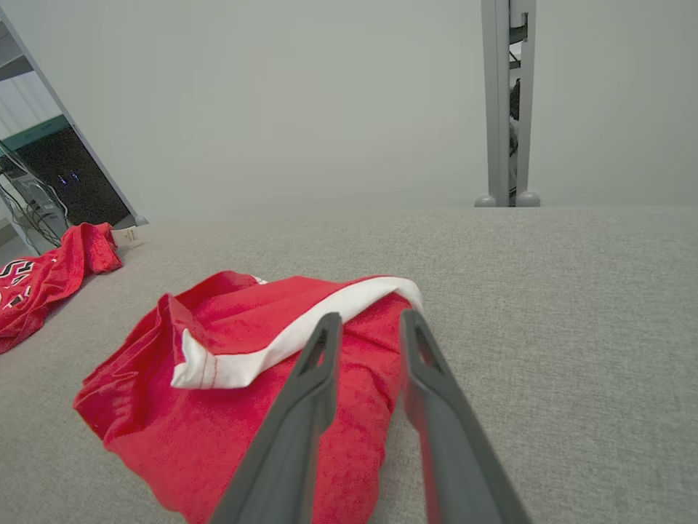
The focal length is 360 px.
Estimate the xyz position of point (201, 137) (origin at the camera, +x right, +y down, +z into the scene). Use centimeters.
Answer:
(-31.8, -26.8, 81.0)

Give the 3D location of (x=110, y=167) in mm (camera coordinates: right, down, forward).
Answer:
(-626, -246, 982)

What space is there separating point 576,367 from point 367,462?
127 mm

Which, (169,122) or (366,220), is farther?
(169,122)

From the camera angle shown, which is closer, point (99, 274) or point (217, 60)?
point (99, 274)

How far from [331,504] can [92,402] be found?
123mm

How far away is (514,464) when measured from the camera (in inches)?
6.13

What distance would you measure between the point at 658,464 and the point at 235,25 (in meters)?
0.769

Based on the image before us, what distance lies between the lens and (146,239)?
54.6 centimetres

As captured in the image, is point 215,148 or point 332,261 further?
point 215,148

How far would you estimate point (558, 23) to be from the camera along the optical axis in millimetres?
475

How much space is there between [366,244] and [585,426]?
24.1 cm

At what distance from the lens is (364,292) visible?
188mm

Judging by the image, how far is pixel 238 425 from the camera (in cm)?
15.0

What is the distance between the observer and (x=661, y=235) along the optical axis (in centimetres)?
26.9

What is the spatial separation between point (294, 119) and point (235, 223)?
11.60 inches

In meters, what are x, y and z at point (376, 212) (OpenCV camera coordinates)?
(0.034, -0.058, 0.434)

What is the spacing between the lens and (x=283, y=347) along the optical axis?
0.552ft

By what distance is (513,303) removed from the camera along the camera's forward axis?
23.8cm

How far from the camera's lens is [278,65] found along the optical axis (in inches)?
25.64

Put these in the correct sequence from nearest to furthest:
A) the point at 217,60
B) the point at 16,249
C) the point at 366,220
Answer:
the point at 366,220 → the point at 217,60 → the point at 16,249

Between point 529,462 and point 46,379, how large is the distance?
15.07 inches

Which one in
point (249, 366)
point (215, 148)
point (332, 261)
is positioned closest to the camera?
point (249, 366)
